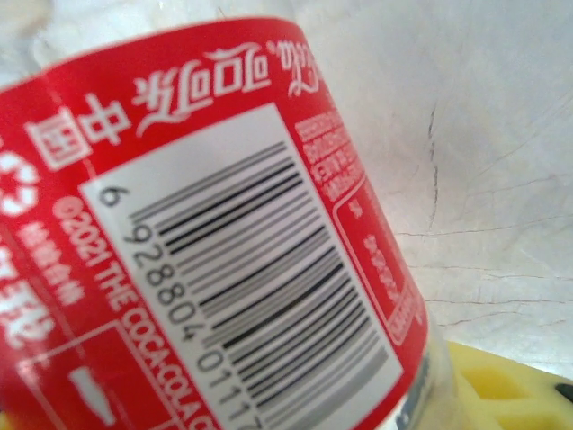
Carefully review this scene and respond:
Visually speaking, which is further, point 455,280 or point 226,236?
point 455,280

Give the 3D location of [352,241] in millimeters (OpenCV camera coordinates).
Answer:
(12, 5, 63)

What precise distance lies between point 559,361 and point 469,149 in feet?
0.264

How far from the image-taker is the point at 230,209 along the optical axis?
0.175 feet

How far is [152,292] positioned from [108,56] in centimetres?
3.4

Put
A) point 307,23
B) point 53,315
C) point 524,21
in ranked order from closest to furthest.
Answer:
point 53,315 → point 524,21 → point 307,23

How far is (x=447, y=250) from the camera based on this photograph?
0.133 m

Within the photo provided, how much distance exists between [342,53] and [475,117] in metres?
0.055

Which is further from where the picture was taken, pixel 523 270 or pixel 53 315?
pixel 523 270

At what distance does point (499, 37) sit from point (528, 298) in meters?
0.090

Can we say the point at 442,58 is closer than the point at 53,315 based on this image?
No

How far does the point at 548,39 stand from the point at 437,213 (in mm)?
65

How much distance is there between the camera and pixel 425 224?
0.135 metres

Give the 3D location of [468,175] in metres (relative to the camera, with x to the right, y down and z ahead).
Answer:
(0.065, -0.014, 0.127)

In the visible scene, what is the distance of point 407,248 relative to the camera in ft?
0.455

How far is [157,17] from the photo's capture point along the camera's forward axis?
16.9cm

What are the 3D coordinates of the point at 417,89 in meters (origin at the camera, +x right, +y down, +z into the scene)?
(0.048, -0.046, 0.130)

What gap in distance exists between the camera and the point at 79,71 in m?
0.049

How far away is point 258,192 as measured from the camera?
2.18 inches

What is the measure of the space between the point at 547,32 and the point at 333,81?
7.1 cm

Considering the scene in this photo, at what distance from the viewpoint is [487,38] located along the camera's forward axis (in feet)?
0.393

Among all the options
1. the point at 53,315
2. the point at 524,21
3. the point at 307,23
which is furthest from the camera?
the point at 307,23

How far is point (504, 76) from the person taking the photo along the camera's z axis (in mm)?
119
